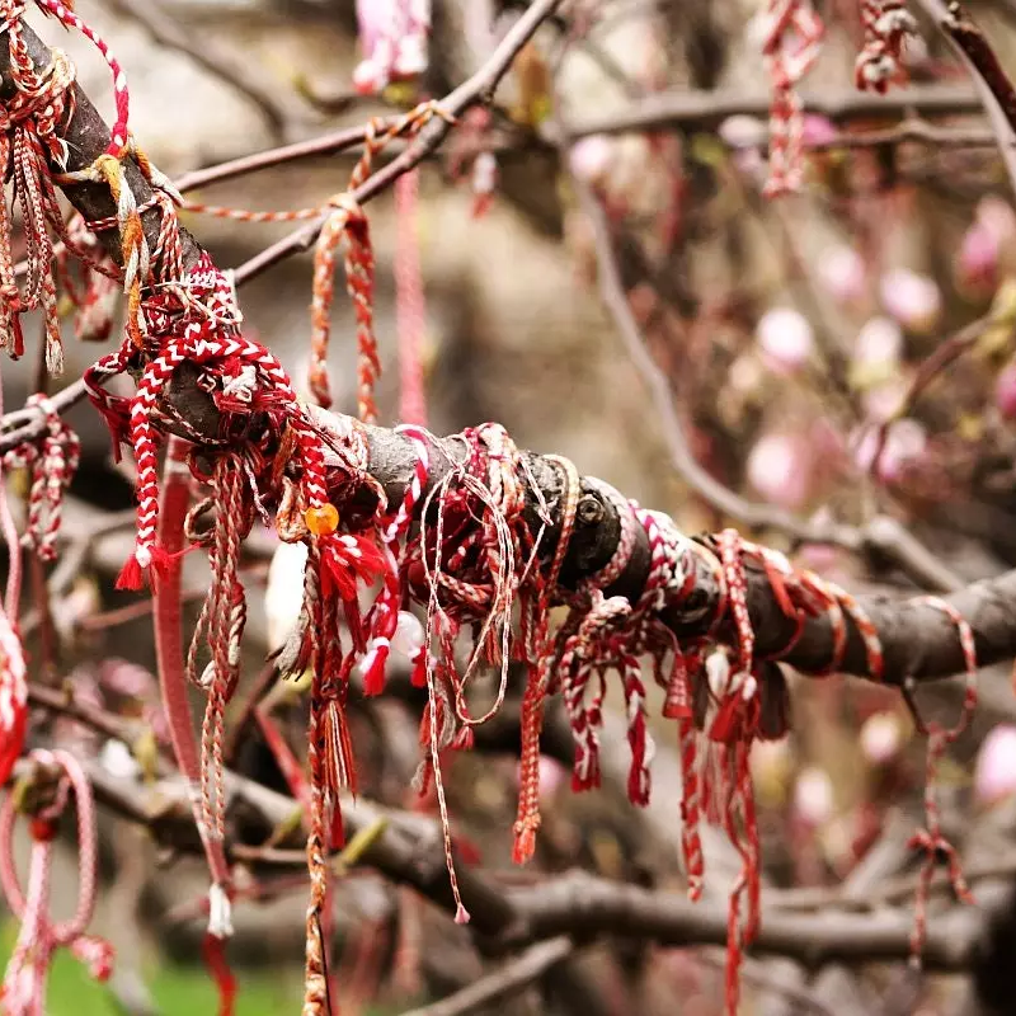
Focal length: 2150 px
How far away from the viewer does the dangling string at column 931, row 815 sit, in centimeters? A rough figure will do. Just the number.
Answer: 74
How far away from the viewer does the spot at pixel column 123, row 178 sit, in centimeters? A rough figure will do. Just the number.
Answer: 54
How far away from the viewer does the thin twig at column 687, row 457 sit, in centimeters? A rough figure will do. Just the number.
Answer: 96
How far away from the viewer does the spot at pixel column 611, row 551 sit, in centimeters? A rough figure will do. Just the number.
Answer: 60
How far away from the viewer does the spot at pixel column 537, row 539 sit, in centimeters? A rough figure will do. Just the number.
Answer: 58
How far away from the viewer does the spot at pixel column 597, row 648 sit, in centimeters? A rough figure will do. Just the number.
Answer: 62
